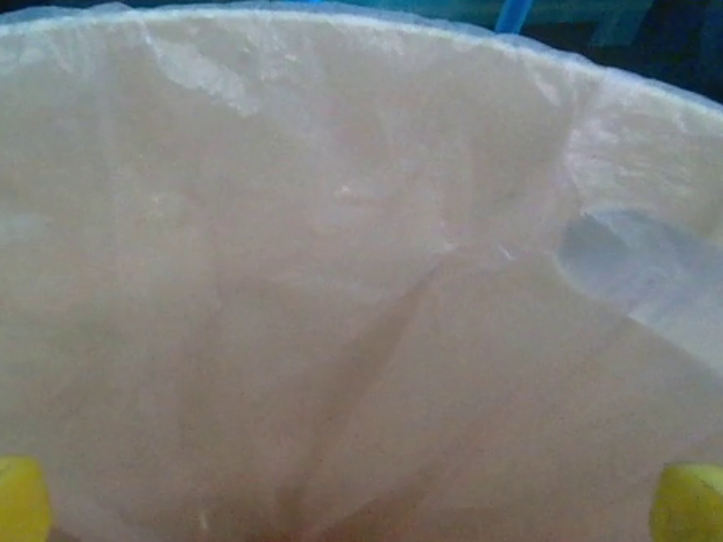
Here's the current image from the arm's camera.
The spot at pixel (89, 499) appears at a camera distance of 18.6 cm.
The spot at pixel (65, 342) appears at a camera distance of 14.4 cm.
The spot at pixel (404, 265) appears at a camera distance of 16.2 cm.
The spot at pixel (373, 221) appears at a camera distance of 15.2 cm.
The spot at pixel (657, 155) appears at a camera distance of 13.2 cm.
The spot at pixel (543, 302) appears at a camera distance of 16.3 cm.
